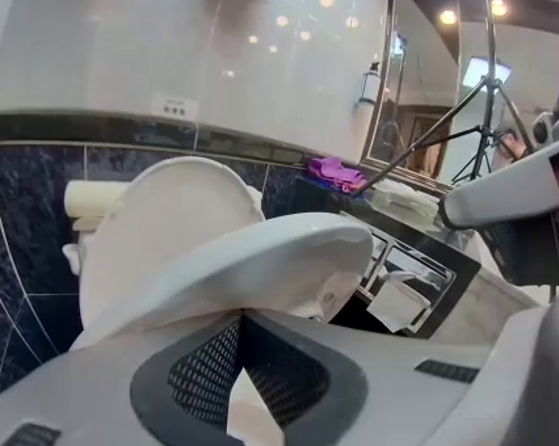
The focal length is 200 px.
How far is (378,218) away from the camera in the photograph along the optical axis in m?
0.465

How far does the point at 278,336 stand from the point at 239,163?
1.574 feet

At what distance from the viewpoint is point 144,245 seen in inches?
9.54

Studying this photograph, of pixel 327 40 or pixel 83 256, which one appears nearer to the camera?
pixel 83 256

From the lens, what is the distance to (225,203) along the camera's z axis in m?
0.311

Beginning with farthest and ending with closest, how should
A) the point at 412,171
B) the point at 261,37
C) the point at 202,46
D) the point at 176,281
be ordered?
the point at 412,171, the point at 261,37, the point at 202,46, the point at 176,281

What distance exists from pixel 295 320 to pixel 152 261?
0.822ft

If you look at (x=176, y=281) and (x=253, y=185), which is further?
(x=253, y=185)

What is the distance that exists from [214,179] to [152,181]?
0.092 meters

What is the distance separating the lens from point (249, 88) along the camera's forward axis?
0.425 m

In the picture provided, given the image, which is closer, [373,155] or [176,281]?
[176,281]

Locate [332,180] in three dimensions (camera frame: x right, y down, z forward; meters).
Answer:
(0.160, -0.125, 0.585)

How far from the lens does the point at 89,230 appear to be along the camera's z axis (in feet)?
0.814

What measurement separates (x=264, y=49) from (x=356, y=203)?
1.506 ft

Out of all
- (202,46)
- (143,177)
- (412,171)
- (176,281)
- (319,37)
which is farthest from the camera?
(412,171)

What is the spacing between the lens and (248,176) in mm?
537

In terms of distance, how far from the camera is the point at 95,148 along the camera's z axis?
0.907 ft

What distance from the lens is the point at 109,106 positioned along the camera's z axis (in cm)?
26.2

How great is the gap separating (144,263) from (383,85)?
103.7 cm

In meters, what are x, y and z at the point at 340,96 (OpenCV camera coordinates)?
(0.225, -0.432, 0.614)

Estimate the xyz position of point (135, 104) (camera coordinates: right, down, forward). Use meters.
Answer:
(-0.281, -0.240, 0.292)

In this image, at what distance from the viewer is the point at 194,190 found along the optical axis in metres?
0.275

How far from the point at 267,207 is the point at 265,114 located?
0.924 ft
